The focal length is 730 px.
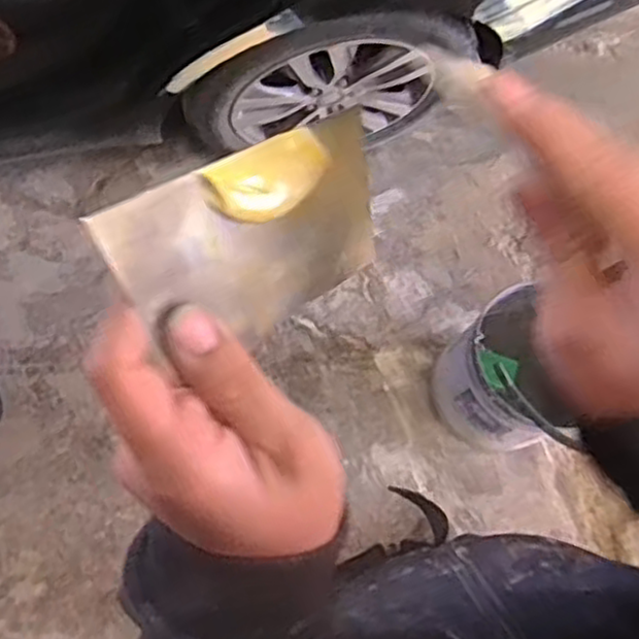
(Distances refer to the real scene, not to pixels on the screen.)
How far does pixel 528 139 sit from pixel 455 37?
127.6 centimetres

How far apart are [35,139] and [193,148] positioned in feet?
1.31

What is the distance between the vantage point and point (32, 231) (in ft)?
5.67

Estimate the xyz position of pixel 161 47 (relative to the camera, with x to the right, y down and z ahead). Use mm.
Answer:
(-337, -575, 1463)

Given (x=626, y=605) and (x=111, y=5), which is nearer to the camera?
(x=626, y=605)

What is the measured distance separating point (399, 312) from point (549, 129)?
59.09 inches

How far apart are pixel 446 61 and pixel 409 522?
0.96m

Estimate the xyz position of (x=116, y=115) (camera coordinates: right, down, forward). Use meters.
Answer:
(-0.456, -0.458, 1.555)

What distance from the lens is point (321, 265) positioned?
0.32 metres

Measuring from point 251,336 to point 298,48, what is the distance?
1.18 metres

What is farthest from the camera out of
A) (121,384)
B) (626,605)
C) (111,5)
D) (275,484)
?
(111,5)

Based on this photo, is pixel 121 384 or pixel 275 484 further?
pixel 275 484

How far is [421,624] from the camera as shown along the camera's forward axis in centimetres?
38.3

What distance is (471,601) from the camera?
0.40 metres

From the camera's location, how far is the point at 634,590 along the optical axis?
1.248ft

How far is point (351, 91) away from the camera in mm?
1565

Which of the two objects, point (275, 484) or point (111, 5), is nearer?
point (275, 484)

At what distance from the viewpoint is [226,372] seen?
0.841 ft

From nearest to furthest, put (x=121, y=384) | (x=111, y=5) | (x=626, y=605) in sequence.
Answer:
1. (x=121, y=384)
2. (x=626, y=605)
3. (x=111, y=5)

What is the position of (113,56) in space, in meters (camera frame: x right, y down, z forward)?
(-0.442, -0.565, 1.473)

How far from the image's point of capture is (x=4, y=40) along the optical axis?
1.39 meters

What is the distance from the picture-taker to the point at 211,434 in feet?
0.83

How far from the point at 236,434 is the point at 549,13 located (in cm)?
136.3
